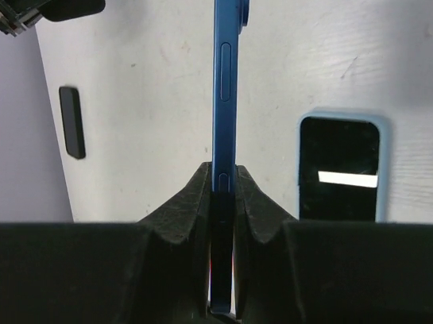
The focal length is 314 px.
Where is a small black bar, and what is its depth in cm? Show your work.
Position in the image: (72, 122)
Edge pixels: (68, 87), (76, 158)
Span in pixels = sqrt((76 - 68)^2 + (158 - 87)^2) = 71 px
Actual span ≈ 14.7 cm
Depth = focal length * actual span / span in pixels = 314 * 14.7 / 71 = 65.0 cm
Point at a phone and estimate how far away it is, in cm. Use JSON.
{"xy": [224, 86], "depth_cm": 10.2}
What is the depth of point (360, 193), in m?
0.252
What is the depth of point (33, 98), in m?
0.754
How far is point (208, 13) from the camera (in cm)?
34.4
